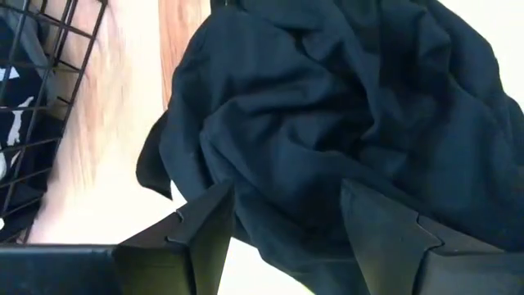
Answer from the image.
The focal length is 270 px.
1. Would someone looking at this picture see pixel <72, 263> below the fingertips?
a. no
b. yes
b. yes
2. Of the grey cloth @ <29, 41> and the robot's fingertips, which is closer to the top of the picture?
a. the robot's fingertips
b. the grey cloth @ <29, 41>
b. the grey cloth @ <29, 41>
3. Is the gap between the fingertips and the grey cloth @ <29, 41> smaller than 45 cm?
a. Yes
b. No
a. Yes
